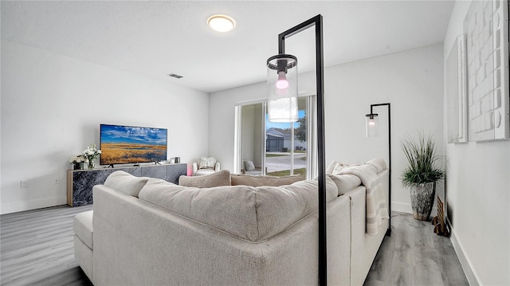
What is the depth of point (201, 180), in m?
1.410
